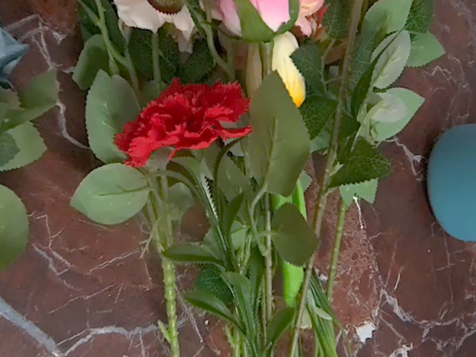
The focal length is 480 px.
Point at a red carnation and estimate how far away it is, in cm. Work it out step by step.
Pixel: (182, 119)
Endpoints: (117, 134), (245, 98)
Span in the image = √((245 − 117)² + (134 − 98)²) = 133 px
Real span ≈ 6.8 cm
Distance from the camera = focal length × real span ÷ span in the image = 480 × 6.8 ÷ 133 = 24.5 cm
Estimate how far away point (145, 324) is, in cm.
30.5
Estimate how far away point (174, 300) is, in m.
0.295
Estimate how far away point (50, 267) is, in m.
0.280
